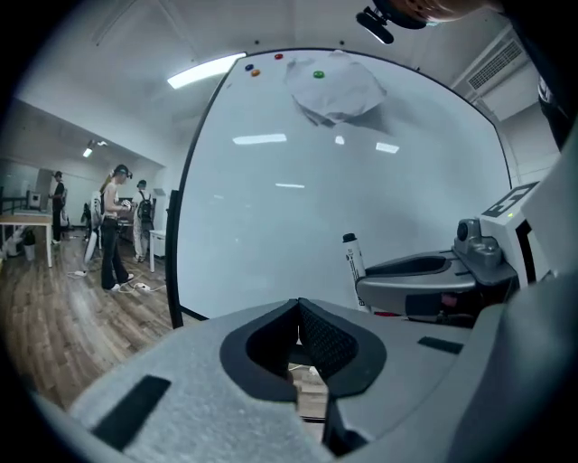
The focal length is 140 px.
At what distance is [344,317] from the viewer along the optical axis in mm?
74

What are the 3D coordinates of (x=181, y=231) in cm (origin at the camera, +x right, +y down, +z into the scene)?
(-28.0, -0.1, 28.6)

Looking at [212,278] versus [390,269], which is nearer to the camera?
[390,269]

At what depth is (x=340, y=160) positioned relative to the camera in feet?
0.79

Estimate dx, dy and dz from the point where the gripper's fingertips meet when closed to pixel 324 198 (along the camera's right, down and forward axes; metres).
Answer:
(0.050, -0.115, 0.136)

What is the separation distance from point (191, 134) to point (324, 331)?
52.1 centimetres

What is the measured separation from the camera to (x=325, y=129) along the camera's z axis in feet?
0.80

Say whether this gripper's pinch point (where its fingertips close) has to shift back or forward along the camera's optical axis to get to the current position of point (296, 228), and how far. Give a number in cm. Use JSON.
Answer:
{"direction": "forward", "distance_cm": 14.2}

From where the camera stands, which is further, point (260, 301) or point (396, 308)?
point (260, 301)

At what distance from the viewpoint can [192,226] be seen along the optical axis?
0.28 metres

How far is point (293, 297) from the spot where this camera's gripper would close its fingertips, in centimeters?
16.2

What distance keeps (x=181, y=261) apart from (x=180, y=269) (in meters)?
0.03

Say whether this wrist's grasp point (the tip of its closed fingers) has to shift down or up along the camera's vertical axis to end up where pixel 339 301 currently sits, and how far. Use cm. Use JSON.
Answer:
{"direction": "down", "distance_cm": 8.3}

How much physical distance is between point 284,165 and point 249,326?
10.44 inches

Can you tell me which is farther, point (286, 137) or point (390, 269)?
point (286, 137)

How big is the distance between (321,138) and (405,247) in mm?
275

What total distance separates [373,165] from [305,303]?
0.903 ft

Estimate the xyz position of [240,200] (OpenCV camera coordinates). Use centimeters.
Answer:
(-10.7, -6.4, 26.6)

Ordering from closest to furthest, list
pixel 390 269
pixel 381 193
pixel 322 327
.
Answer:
pixel 322 327 < pixel 390 269 < pixel 381 193

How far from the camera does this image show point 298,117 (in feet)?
0.82

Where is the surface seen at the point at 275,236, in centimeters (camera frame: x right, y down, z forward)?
(-3.2, 0.9, 25.7)

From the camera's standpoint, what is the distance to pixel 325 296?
246mm

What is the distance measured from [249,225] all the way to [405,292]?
0.839ft

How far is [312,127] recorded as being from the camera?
24.8cm

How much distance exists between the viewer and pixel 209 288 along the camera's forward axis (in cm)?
27.7

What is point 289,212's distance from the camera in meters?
0.25

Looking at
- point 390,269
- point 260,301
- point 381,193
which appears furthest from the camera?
point 260,301
